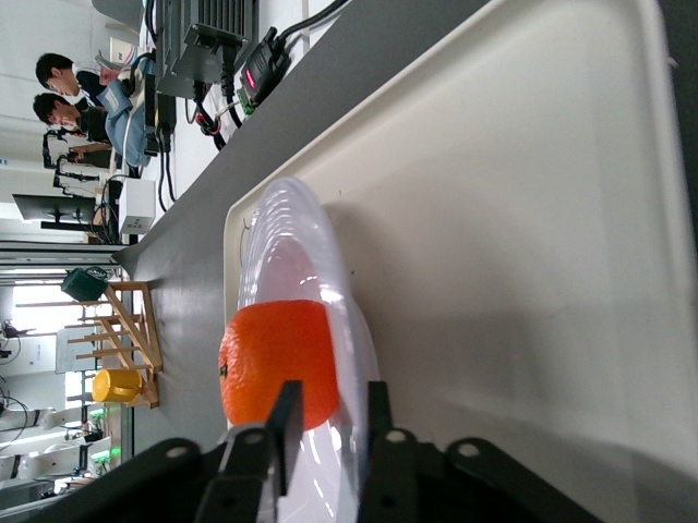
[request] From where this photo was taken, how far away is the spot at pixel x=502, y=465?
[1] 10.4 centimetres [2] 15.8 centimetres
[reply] 1
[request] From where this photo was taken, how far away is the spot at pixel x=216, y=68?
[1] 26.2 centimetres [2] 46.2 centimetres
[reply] 2
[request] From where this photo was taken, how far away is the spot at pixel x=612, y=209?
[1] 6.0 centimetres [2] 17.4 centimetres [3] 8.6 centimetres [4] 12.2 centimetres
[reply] 4
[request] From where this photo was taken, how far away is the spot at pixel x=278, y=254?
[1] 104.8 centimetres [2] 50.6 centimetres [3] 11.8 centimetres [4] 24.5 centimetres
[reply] 4
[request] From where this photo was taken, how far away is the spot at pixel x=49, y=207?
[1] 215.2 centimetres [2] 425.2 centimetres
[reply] 1
